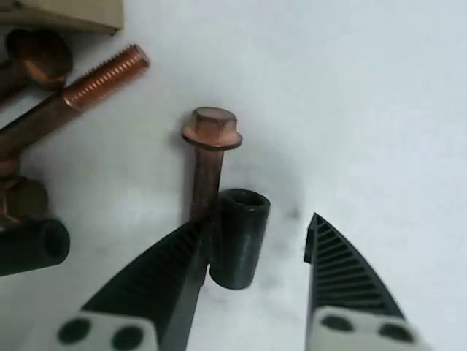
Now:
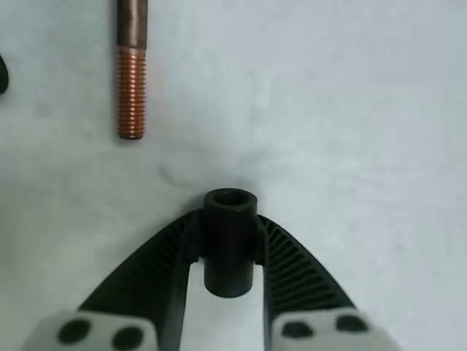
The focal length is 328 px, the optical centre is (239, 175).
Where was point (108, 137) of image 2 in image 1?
hidden
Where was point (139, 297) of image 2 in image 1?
on the gripper
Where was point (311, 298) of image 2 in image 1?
on the gripper
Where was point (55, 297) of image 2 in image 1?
out of view
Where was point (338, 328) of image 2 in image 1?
on the gripper
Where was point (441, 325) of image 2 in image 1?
out of view
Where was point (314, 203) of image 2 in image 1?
hidden
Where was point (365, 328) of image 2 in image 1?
on the gripper
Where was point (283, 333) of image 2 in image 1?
on the gripper
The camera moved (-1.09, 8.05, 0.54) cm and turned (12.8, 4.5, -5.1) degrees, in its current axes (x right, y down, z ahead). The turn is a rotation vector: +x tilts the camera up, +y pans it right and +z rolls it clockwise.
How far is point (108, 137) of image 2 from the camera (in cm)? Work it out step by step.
Same point in image 1: hidden, so can't triangulate
Depth ~ 12.1 cm
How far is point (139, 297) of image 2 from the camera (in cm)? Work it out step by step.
Same point in image 1: it moves with the camera, so can't triangulate
Depth ~ 8.4 cm
